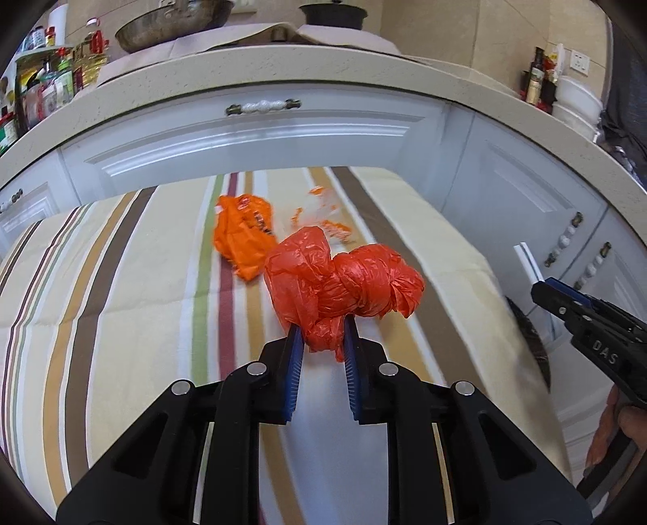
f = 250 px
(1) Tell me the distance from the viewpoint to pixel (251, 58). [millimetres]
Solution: 259 mm
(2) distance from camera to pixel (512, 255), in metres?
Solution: 0.400 m
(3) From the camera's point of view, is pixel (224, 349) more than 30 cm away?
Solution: no
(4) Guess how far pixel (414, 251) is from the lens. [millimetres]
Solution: 224 mm
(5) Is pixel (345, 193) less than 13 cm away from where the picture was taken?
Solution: no
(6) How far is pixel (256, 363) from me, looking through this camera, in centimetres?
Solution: 8.0 cm
